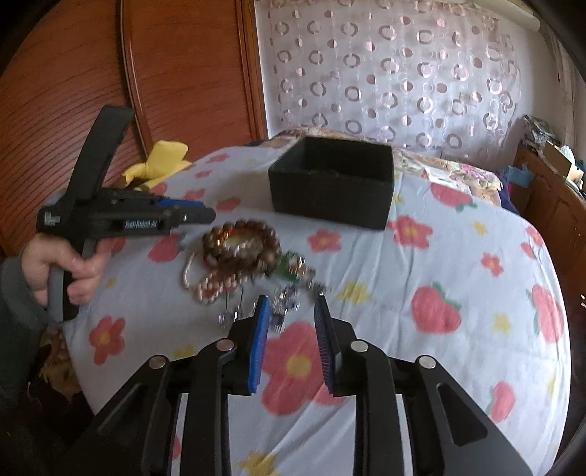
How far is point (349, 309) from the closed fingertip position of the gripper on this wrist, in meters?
0.056

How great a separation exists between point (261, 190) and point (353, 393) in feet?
0.914

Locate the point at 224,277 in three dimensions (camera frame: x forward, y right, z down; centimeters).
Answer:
(19.1, -5.9, 2.7)

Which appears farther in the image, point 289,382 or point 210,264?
point 210,264

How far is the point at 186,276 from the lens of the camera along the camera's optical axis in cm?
19.7

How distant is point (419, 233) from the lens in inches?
8.59

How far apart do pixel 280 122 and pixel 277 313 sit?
234.2 cm

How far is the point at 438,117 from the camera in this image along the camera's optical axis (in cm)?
135.2

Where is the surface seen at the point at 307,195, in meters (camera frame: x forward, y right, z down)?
(0.227, 0.016, -0.053)

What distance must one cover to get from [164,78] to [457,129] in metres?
2.055

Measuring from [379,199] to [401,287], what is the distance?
84mm

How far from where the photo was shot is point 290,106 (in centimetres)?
191.2

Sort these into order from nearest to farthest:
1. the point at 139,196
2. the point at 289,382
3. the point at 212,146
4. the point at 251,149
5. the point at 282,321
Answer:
the point at 289,382
the point at 282,321
the point at 139,196
the point at 251,149
the point at 212,146

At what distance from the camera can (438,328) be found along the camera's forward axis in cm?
13.9

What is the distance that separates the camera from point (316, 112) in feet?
6.077

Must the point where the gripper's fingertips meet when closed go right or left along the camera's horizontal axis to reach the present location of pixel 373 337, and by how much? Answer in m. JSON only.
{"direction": "right", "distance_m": 0.057}

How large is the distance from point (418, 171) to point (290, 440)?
1029 millimetres

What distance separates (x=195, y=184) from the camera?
34.7 centimetres

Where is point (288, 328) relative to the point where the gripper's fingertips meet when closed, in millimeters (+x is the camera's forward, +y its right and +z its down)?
(27, -4, 22)

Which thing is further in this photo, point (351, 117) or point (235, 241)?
point (351, 117)

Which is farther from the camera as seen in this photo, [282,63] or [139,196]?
[282,63]

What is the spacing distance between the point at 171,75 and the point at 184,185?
0.733 m

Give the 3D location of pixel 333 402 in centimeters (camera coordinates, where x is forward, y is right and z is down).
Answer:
(11.4, 2.5, 9.6)

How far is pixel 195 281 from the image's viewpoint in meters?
0.193

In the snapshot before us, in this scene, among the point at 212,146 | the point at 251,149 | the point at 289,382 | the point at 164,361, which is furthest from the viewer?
the point at 212,146

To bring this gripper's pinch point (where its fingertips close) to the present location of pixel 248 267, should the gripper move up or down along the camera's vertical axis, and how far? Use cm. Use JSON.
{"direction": "up", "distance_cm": 2.0}

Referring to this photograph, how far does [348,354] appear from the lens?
7.4 centimetres
